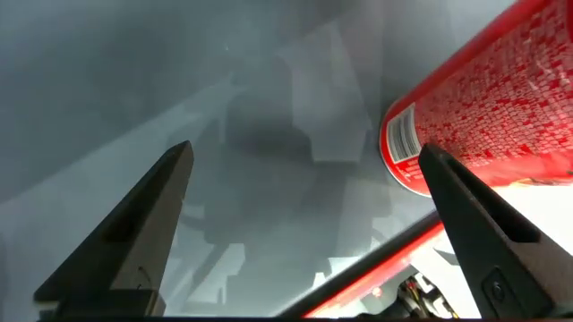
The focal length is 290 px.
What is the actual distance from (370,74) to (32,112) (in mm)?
222

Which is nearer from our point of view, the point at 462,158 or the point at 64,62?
the point at 462,158

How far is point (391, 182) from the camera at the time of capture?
18.2cm

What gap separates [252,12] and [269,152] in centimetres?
9.9

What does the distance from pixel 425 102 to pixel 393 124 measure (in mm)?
34

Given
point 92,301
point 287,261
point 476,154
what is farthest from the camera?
point 287,261

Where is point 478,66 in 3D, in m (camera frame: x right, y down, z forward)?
(0.065, -0.033, 0.099)

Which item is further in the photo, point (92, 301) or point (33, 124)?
point (33, 124)

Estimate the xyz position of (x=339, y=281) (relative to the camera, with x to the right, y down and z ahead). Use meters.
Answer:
(0.031, 0.069, 0.173)

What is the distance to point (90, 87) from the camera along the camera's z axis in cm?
19.3

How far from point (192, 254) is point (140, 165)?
6.5 centimetres

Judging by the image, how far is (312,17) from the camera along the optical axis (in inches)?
7.92

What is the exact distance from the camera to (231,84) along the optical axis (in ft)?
0.64

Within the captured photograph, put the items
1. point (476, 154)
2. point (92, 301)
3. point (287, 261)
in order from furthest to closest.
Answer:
point (287, 261)
point (476, 154)
point (92, 301)

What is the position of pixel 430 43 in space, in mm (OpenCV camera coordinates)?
(97, -82, 198)

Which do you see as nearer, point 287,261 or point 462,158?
point 462,158

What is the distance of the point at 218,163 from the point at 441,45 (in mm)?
168

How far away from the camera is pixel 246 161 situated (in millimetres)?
185

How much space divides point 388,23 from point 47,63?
0.759ft

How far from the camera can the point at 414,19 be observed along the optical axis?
201 mm

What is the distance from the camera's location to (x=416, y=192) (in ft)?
0.59

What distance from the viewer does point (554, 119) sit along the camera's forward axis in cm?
7.8

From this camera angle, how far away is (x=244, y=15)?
201mm
